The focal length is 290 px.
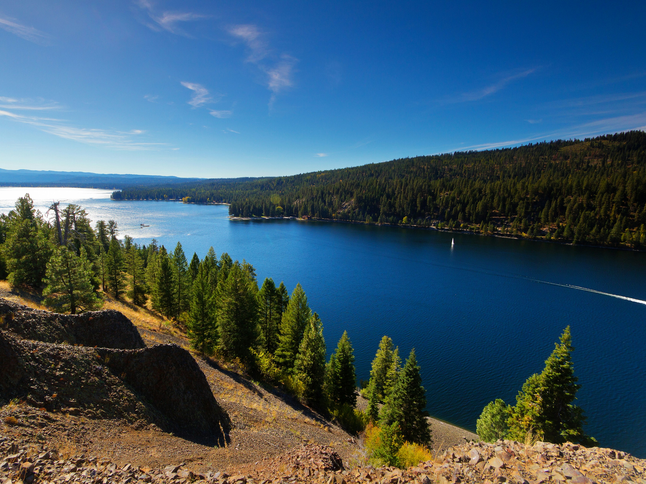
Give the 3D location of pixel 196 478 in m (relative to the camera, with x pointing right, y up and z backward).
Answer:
(-3.84, -7.19, -8.68)

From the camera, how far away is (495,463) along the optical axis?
9.39m

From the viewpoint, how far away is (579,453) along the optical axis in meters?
9.91

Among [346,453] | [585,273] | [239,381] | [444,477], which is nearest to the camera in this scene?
[444,477]

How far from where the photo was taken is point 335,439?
1962 centimetres

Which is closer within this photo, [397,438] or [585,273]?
[397,438]

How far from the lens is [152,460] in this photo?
390 inches

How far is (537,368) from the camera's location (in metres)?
34.5

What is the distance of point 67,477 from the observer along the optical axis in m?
6.90

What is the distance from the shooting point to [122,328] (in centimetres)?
1683

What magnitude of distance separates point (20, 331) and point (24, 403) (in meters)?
4.62

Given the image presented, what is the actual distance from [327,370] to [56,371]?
2016 centimetres

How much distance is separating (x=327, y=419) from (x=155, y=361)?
15.6 metres

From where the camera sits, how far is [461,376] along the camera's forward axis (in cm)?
3283

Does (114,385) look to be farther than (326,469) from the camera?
Yes

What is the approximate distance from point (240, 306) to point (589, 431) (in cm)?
3288

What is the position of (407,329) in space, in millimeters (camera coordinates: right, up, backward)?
(12250, -12771, -42953)

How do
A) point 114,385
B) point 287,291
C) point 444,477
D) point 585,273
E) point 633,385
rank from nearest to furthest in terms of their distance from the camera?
point 444,477
point 114,385
point 633,385
point 287,291
point 585,273

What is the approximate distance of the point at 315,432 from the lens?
63.4 feet

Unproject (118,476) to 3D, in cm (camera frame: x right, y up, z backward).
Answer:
(-550, -631, -764)

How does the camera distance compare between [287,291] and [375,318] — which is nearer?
[375,318]

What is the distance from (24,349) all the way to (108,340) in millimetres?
5738

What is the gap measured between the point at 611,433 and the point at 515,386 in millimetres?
7193
